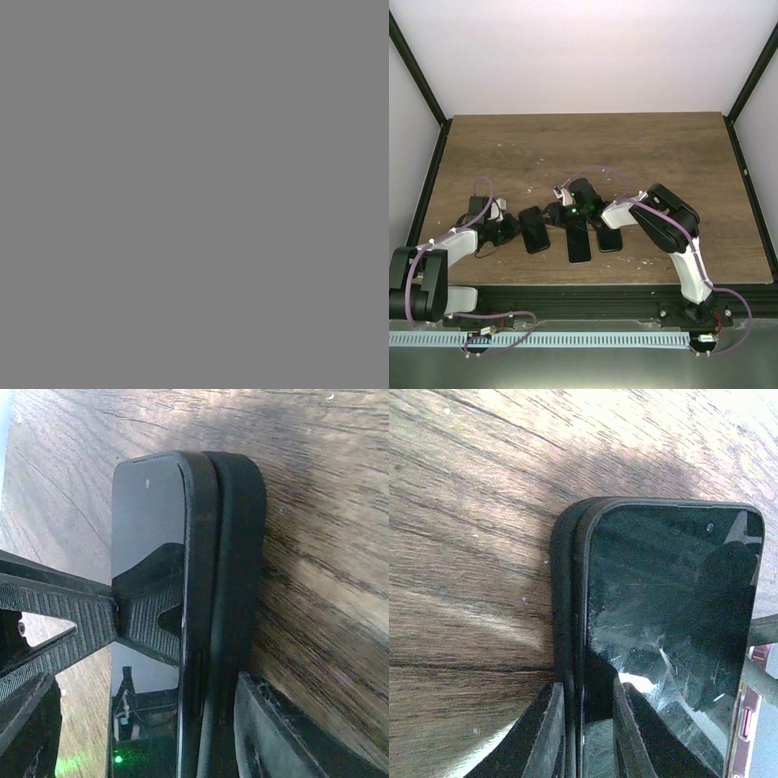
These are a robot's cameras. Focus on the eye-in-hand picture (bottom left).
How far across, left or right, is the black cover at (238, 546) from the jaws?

Should be 2 centimetres to the right.

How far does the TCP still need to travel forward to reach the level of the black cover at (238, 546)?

Around 1 centimetre to go.

